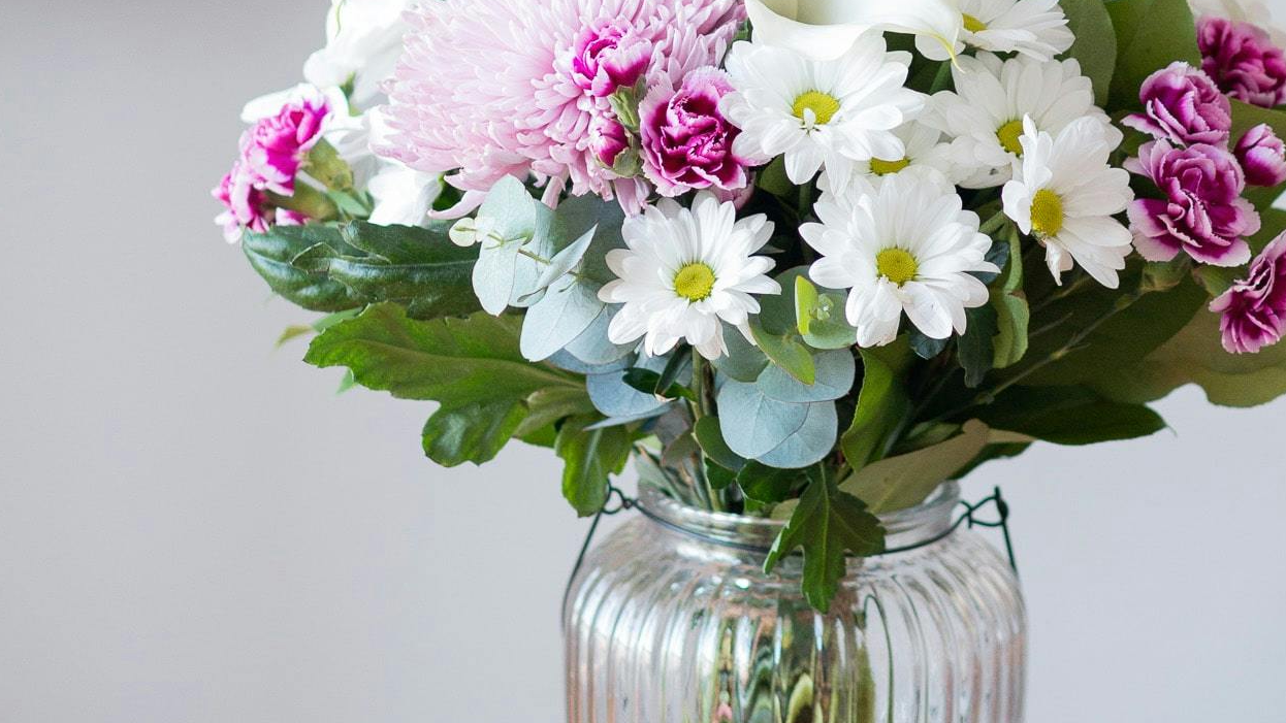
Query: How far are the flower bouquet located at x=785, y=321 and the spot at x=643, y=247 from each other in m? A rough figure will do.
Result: 0.05
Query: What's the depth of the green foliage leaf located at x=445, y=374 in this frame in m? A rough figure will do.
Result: 1.12
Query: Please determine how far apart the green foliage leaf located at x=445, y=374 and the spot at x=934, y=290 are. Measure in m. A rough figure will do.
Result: 0.20
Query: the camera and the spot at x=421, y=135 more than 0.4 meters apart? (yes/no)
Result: Yes
